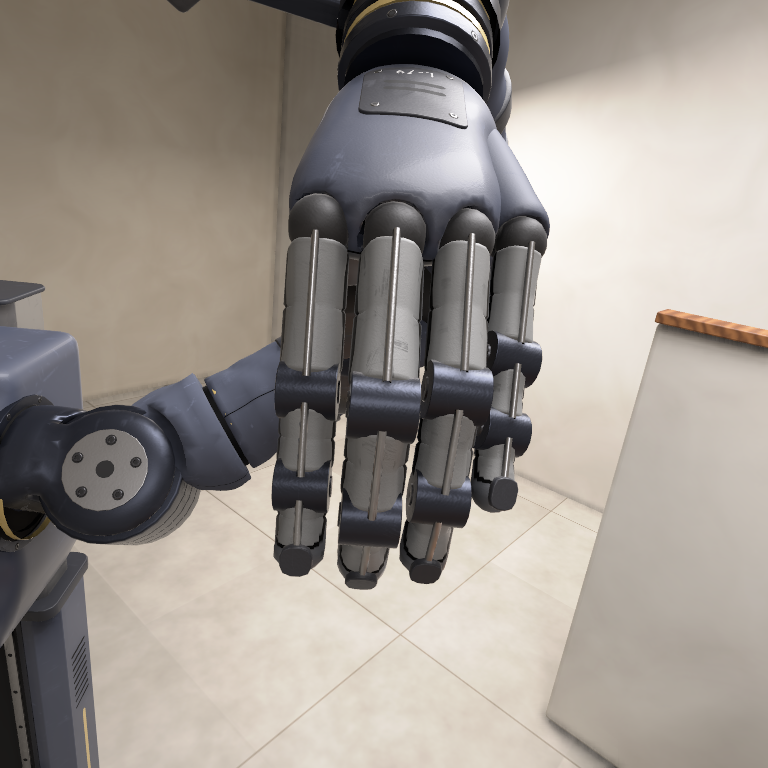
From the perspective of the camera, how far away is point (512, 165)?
0.17 metres

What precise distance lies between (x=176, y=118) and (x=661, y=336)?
310.5 cm

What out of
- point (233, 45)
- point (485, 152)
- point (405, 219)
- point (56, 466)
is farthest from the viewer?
point (233, 45)

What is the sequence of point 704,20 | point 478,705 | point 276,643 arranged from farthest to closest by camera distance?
point 704,20 → point 276,643 → point 478,705

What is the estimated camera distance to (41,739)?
28.79 inches

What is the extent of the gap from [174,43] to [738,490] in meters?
3.49

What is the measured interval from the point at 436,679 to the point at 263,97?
3.54 meters

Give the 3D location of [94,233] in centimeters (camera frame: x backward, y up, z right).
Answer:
(-312.7, 84.8, -163.0)

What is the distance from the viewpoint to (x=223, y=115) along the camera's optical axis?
3487 mm

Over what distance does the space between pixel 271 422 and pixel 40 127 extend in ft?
10.28

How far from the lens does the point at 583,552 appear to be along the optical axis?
97.83 inches

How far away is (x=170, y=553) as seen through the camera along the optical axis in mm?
2164

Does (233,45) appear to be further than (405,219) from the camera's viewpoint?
Yes

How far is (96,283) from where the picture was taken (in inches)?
126.70

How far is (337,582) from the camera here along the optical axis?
2.12 meters

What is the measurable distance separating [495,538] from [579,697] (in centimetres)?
96.1

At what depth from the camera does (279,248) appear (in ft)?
13.37

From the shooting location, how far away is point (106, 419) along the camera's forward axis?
430mm

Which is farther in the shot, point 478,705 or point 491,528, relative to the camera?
point 491,528

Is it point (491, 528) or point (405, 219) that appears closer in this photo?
point (405, 219)

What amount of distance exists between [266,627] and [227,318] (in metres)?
2.57

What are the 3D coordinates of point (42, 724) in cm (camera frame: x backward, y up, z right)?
(-72.2, -44.3, -44.4)

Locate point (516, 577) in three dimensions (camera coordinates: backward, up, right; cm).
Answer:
(-226.7, -79.0, 54.1)
